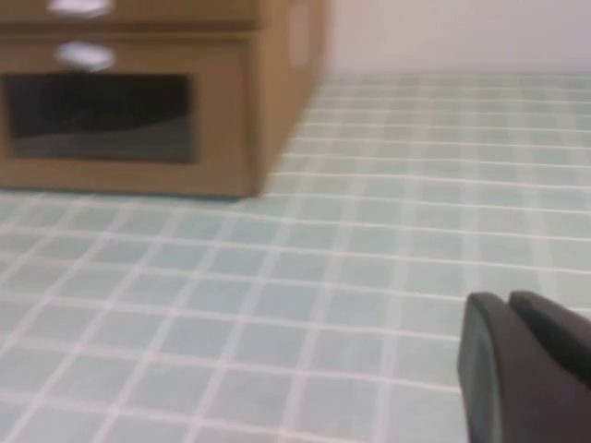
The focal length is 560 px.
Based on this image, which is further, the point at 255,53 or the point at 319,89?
the point at 319,89

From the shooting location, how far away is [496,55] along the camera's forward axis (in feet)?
2.448

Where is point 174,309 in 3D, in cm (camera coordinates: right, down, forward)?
(-7.7, 5.2, 38.3)

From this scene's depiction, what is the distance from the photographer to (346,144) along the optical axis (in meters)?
0.590

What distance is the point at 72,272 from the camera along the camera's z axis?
0.425 m

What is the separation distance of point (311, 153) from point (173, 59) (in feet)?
0.608

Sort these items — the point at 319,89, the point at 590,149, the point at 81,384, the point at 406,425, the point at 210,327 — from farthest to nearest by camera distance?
the point at 319,89 > the point at 590,149 > the point at 210,327 > the point at 81,384 > the point at 406,425

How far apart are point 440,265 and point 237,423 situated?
19.2 cm

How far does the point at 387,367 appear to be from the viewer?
32.9 cm

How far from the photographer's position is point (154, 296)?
1.298 ft

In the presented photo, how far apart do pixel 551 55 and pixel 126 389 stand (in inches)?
26.77

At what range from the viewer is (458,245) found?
16.86 inches

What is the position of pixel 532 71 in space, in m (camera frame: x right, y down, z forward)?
(0.326, -0.216, 0.747)

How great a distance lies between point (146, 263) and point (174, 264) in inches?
0.87

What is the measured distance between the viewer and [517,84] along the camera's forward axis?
0.713m

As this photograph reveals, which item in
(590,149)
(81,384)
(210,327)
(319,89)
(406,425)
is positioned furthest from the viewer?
(319,89)

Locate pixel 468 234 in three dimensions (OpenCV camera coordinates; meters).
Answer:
(0.142, 0.001, 0.438)

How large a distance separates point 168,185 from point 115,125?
67 millimetres

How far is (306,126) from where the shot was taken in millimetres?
634

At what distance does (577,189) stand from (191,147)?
1.105ft

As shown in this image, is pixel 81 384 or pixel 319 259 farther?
pixel 319 259

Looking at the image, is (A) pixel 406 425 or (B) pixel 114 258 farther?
(B) pixel 114 258

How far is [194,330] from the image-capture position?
0.364 metres
